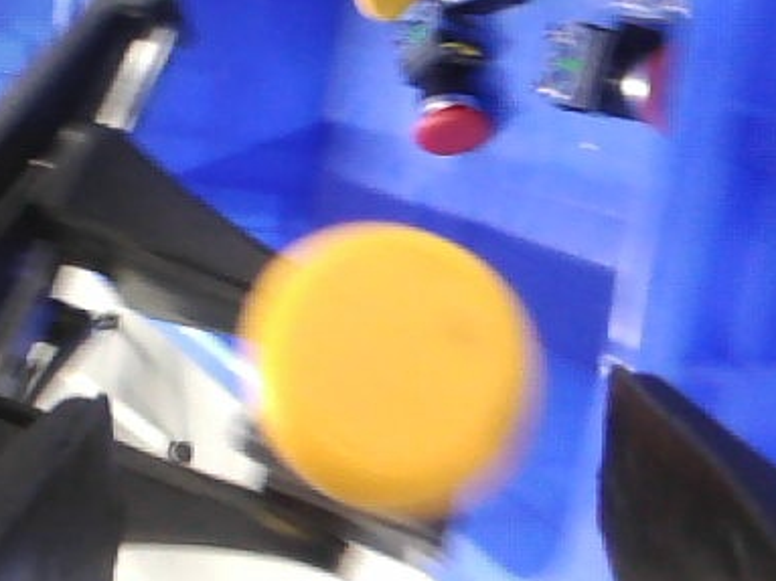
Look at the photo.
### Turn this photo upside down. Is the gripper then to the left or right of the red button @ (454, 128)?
right

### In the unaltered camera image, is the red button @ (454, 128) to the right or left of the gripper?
right

